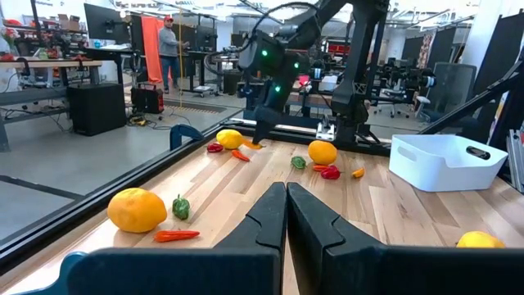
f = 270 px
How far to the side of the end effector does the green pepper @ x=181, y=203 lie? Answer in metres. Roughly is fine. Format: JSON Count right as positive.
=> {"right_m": -0.13}
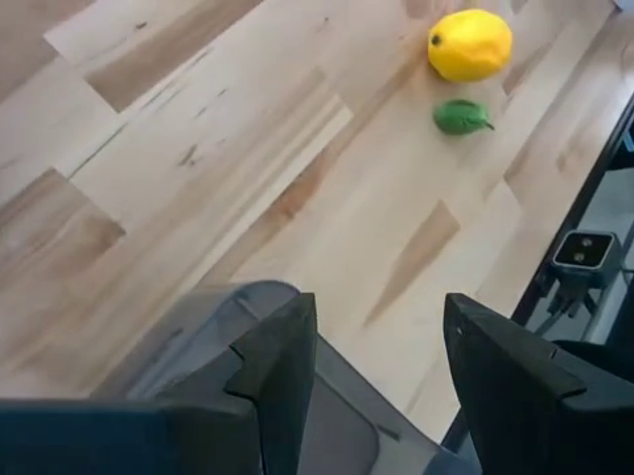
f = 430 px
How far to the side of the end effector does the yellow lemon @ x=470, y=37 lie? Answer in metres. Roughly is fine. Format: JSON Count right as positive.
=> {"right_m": 0.07}
